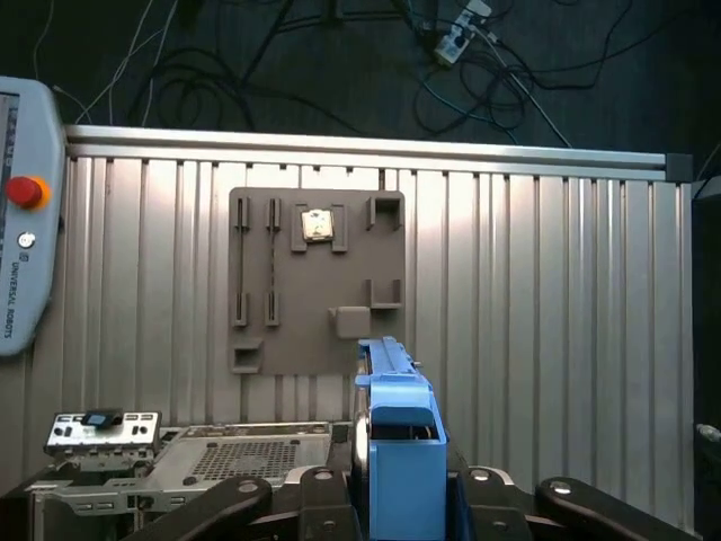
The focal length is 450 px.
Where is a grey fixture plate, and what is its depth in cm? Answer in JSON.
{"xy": [318, 281], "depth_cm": 52.7}
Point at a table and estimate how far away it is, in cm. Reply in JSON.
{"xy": [542, 281], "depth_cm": 56.7}
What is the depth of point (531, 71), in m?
1.477
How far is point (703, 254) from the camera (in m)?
1.439
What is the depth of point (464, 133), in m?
1.452
